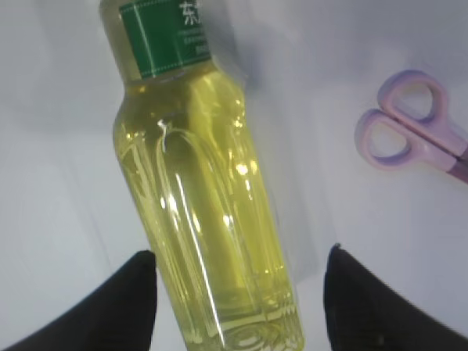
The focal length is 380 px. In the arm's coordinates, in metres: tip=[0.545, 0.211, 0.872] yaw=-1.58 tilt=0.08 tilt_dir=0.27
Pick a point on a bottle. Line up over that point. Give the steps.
Bottle: at (207, 235)
Going straight down, the gripper lands at: (242, 208)
Error right in the image ≈ -0.016 m
Error up in the image ≈ -0.010 m
Image right, in the arm's axes = (cos(yaw), sin(yaw)) = (cos(-1.58), sin(-1.58)) = (-0.009, -1.000)
Image up, in the arm's axes = (-sin(yaw), cos(yaw)) = (1.000, -0.009)
Move = error right · image right + error up · image up = -0.016 · (-0.009, -1.000) + (-0.010) · (1.000, -0.009) = (-0.010, 0.016) m
Target = tip + move = (0.545, 0.211) + (-0.010, 0.016) = (0.535, 0.227) m
Length of the move = √((-0.010)² + 0.016²) = 0.019 m
Lined up to begin with (within 0.02 m)? 0.019 < 0.02, so yes
